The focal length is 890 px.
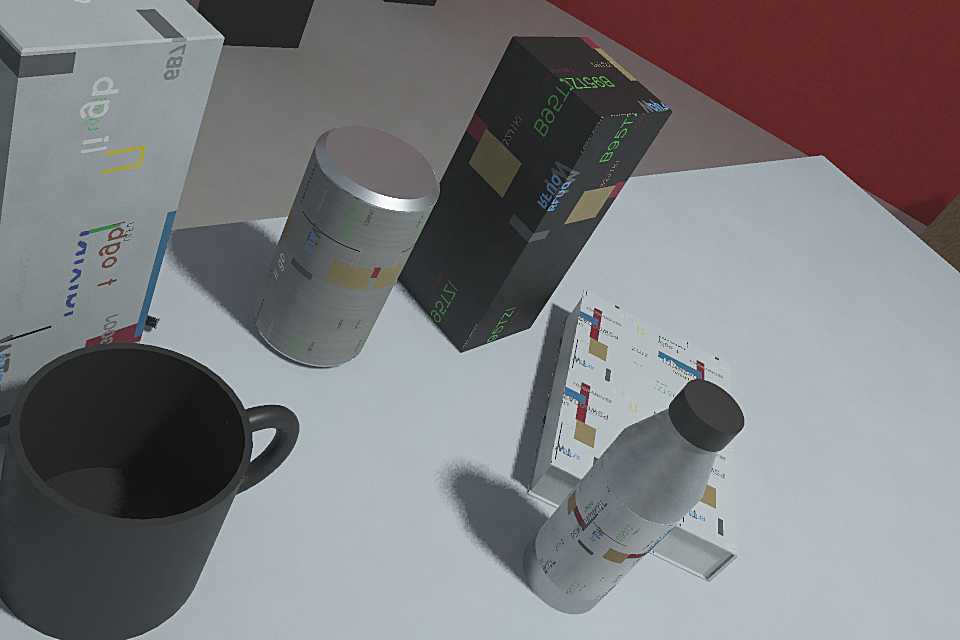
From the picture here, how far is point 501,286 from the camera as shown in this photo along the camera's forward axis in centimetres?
52.3

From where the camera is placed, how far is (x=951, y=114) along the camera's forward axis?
316.3 centimetres

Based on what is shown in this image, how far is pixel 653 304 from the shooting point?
69.9 centimetres

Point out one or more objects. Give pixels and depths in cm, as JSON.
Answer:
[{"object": "mug", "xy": [127, 465], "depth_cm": 39.6}, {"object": "bottle", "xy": [630, 498], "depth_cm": 39.8}]

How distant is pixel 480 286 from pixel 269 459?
0.613ft

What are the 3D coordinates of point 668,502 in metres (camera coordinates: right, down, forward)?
(0.083, 0.080, 0.392)

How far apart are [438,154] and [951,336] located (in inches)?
58.64

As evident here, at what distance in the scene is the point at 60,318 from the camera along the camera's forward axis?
35.6cm

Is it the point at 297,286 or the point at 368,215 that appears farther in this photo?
the point at 297,286

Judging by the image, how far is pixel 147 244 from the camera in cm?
36.3

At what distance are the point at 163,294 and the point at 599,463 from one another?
25.3cm

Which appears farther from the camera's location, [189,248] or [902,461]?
[902,461]

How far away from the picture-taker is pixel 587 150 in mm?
466

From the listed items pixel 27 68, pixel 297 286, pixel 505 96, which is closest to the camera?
pixel 27 68

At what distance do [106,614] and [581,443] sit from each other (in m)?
0.264

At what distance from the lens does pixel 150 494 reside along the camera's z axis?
0.395 m

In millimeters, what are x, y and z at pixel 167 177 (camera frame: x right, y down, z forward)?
(-120, -55, 343)

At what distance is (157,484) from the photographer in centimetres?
40.0
